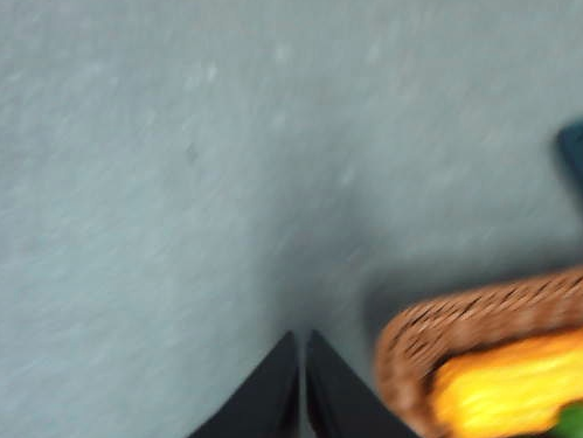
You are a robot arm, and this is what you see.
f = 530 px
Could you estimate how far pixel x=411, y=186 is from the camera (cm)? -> 41
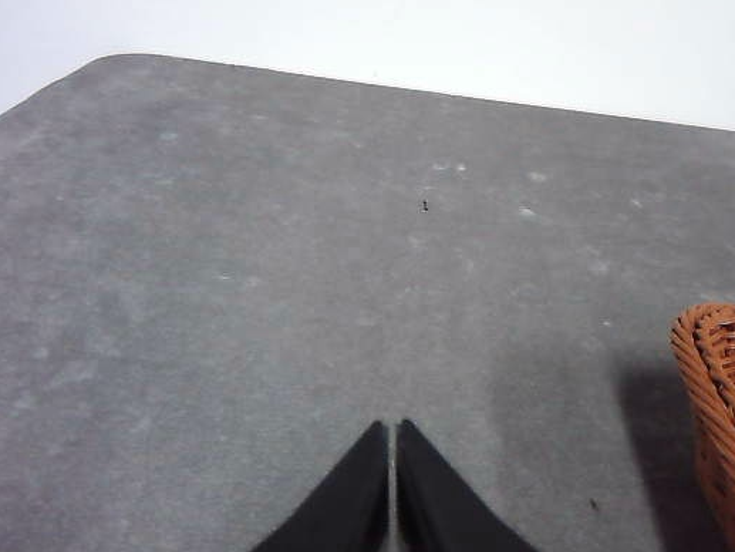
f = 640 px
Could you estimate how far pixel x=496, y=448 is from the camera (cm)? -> 29
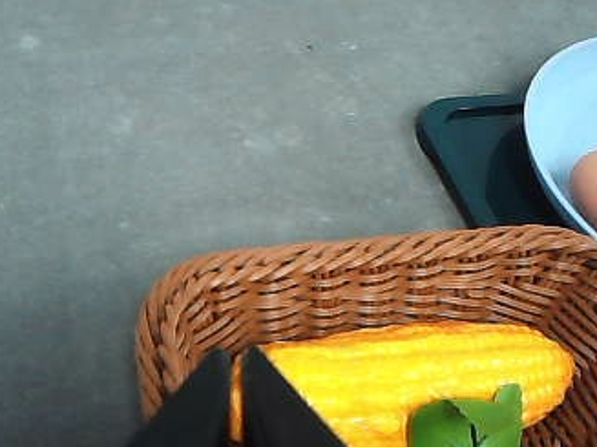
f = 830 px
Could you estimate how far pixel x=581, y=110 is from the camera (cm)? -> 49
